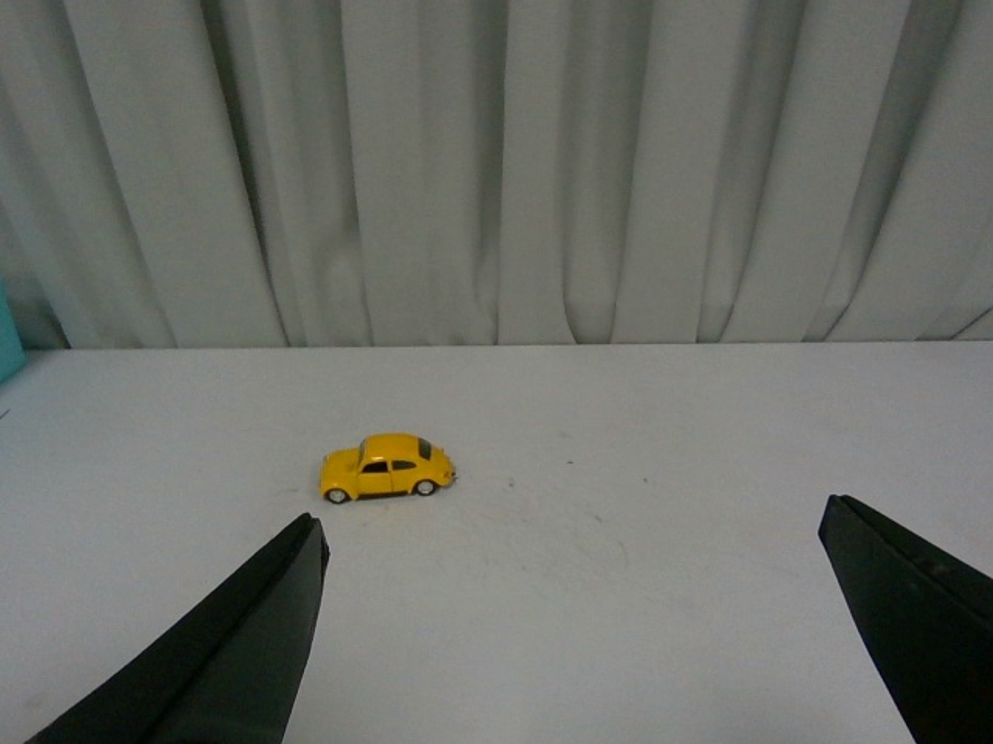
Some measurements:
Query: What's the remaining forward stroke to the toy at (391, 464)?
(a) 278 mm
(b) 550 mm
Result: a
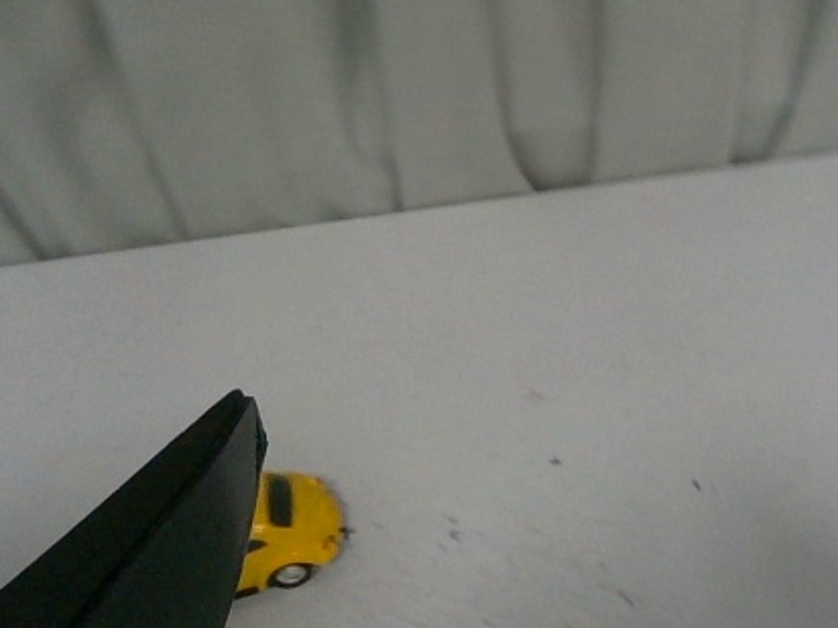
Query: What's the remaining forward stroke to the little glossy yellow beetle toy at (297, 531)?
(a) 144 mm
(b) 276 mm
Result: a
